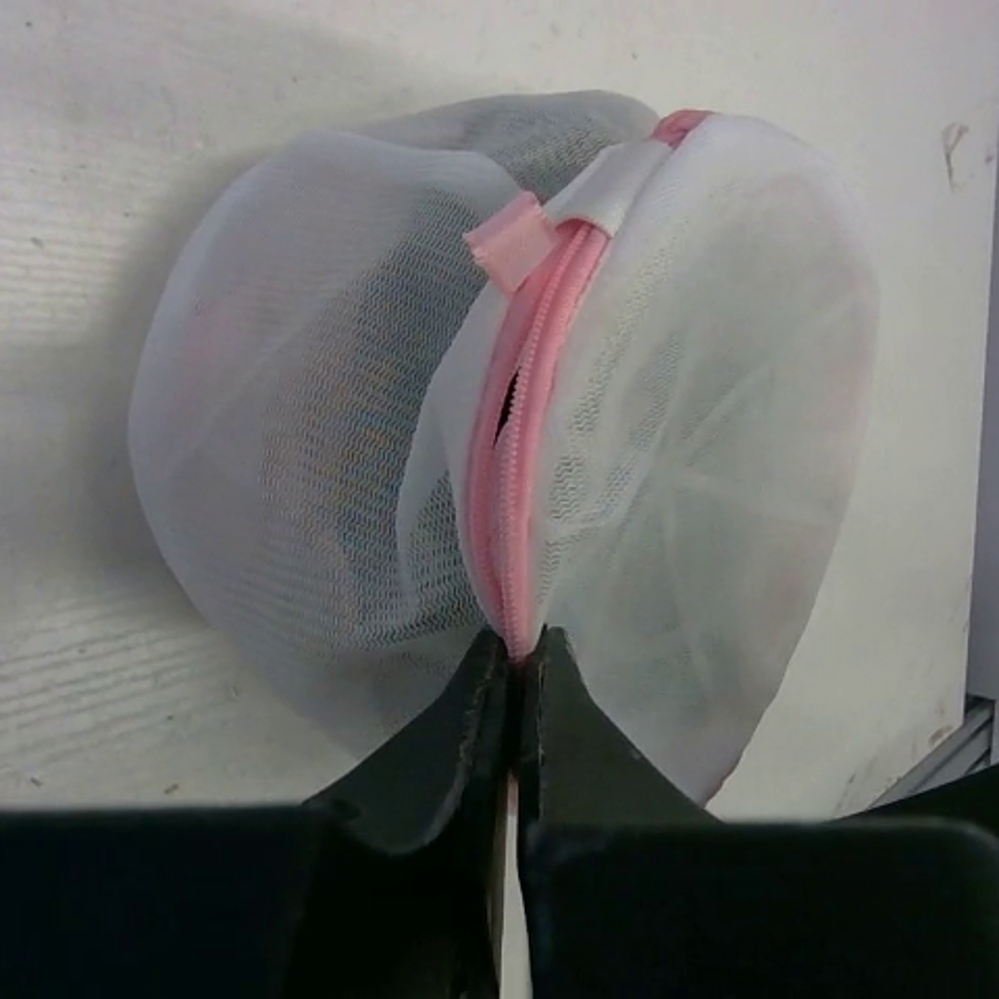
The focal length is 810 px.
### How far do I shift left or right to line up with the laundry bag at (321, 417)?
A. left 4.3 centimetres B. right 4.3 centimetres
A. left 4.3 centimetres

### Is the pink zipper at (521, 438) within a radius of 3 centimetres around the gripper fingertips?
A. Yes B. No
B. No

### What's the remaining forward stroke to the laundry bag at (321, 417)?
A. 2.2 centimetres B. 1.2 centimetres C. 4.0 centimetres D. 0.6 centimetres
C. 4.0 centimetres

